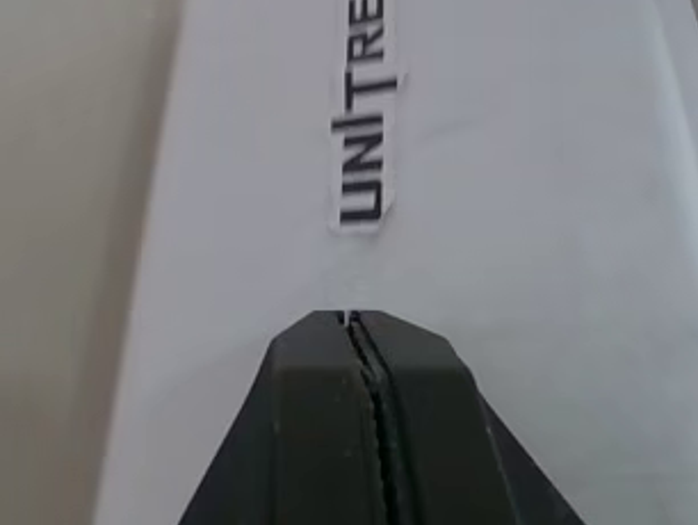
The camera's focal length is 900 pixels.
The Euclidean distance from the surface at (525, 279) to the surface at (247, 434) measures 0.043m.
The Euclidean distance from the surface at (605, 197) to the surface at (555, 92) measures 0.016m.
The Euclidean distance from the surface at (596, 240) to the surface at (575, 243) measures 0.002m.
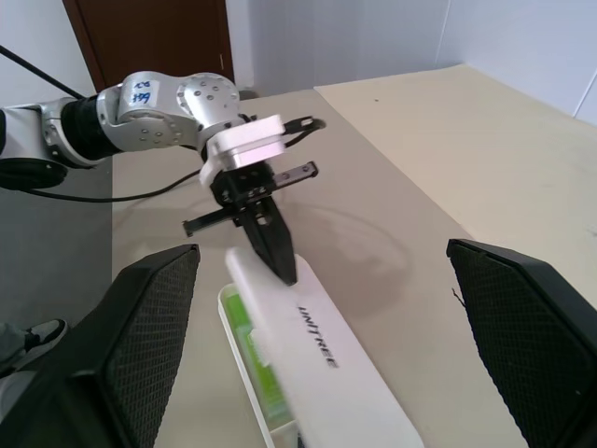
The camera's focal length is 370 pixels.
The Euclidean distance from the surface at (441, 26) to the surface at (289, 127) measures 0.739m.
The Euclidean distance from the surface at (276, 138) to the surface at (227, 306) measures 0.159m.
The Euclidean distance from the surface at (437, 99) to the surface at (443, 127) measures 0.123m.
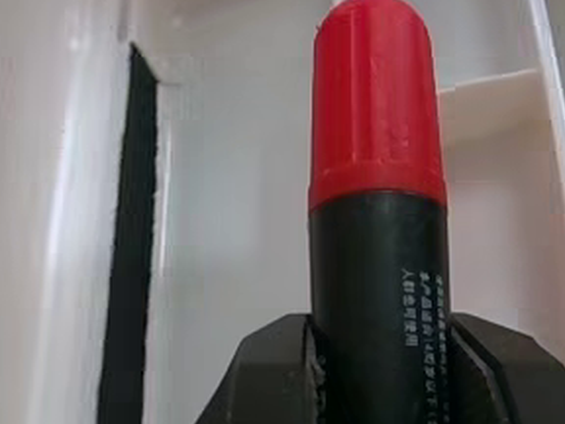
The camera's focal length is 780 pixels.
The Euclidean distance from the surface at (205, 199) to the surface at (416, 34) measures 0.070m.
The Euclidean distance from the surface at (475, 417) to the surface at (440, 342) measures 0.012m.
The Euclidean distance from the surface at (283, 32) to the surface at (236, 42) measures 0.011m.
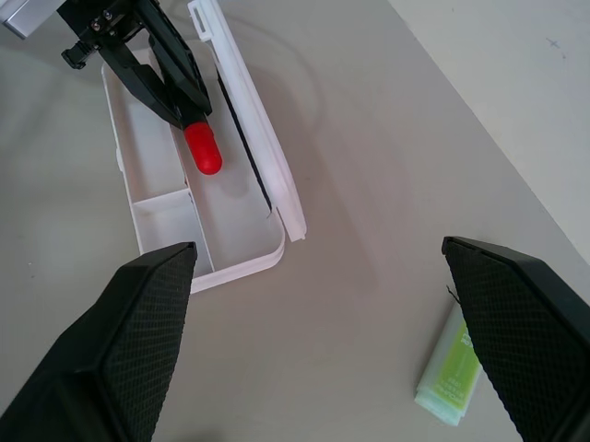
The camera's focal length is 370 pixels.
The Euclidean distance from the surface at (323, 204) to the surface at (572, 70) measures 0.288m.
The Euclidean distance from the surface at (296, 40) to the surface at (526, 180) measures 0.224m.
The Euclidean distance from the surface at (132, 244) to the surface at (549, 419) measures 0.219m.
